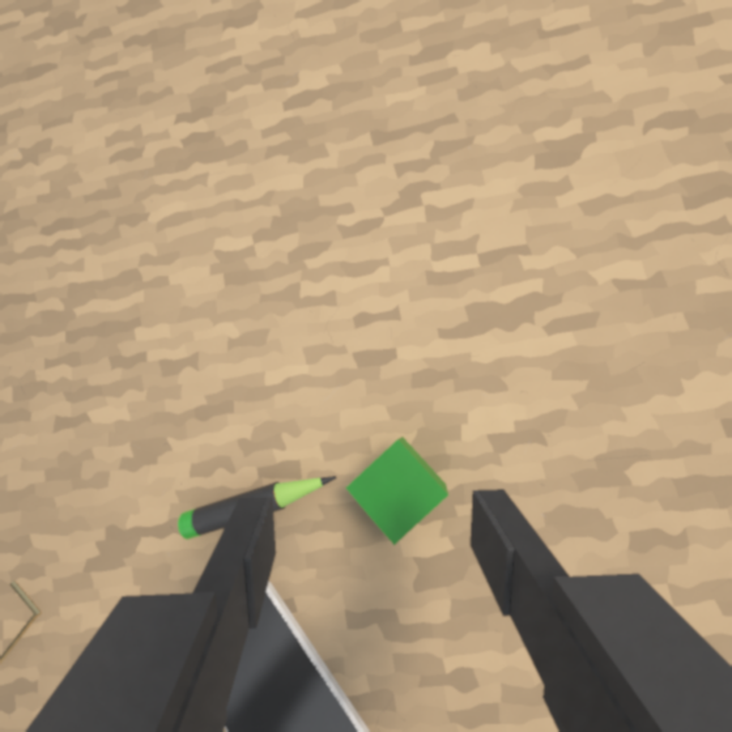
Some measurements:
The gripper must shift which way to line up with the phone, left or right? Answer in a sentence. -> Aligning the TCP with the phone requires a shift to the left.
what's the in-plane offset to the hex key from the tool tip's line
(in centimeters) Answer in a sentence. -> In the plane normal to the approach direction, the tool must move to align with the hex key by 22.7 cm to the left and 15.1 cm down.
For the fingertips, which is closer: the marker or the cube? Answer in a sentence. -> Between the marker and the cube, my fingertips are closest to the cube.
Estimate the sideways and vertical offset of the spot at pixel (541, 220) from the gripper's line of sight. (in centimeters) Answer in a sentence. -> To point right at the spot at pixel (541, 220), I need to shift 11.7 cm to the right and 11.6 cm up.
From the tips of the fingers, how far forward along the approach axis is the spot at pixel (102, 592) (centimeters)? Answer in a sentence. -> Along the gripper's pointing direction, the spot at pixel (102, 592) lies ahead of the fingertips by 12.4 cm.
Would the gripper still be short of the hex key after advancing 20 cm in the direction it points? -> Nope
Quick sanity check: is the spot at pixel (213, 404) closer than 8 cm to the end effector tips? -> Nope
